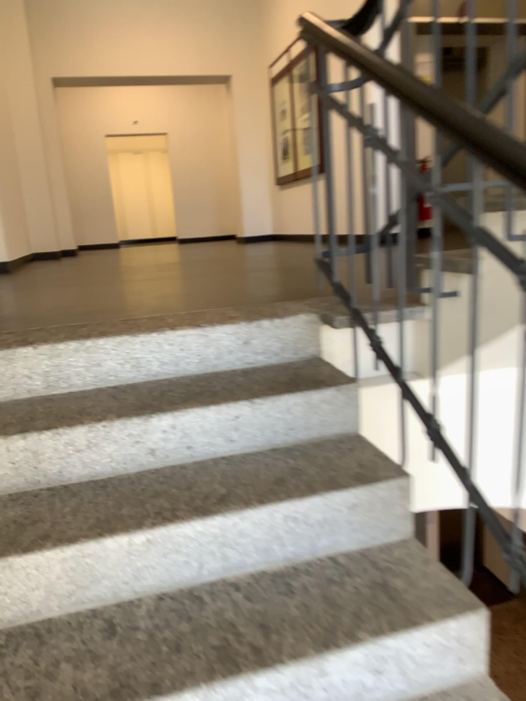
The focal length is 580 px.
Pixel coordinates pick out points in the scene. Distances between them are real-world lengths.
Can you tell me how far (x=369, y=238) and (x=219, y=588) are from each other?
1.08 metres

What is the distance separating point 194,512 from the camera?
51.9 inches

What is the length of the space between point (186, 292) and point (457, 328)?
4.09 feet

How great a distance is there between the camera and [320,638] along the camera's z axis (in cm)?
112

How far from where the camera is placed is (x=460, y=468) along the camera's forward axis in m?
1.31

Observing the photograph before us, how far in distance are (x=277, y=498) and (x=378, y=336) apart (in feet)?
2.55

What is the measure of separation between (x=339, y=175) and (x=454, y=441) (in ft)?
3.00

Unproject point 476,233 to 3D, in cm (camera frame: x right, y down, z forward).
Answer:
(44, -23, 119)

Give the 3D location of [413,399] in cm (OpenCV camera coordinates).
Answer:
(38, 14, 145)

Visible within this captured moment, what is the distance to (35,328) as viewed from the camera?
1.95 metres

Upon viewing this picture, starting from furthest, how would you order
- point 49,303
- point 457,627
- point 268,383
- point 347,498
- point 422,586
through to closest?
point 49,303 → point 268,383 → point 347,498 → point 422,586 → point 457,627

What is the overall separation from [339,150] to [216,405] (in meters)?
0.94

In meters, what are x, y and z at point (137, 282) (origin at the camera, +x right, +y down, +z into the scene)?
(-0.67, -0.33, 3.11)

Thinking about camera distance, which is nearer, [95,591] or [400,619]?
[400,619]

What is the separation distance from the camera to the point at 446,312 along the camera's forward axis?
6.09 feet

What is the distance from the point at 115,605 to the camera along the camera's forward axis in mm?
1274

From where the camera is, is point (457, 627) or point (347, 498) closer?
point (457, 627)

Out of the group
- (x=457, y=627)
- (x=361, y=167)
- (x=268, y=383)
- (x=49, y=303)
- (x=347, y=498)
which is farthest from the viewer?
(x=49, y=303)

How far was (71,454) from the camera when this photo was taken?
4.88 ft

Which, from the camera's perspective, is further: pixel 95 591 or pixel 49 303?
pixel 49 303

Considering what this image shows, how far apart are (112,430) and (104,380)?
30 cm

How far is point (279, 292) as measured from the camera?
8.03 feet

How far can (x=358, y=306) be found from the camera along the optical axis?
1.82m
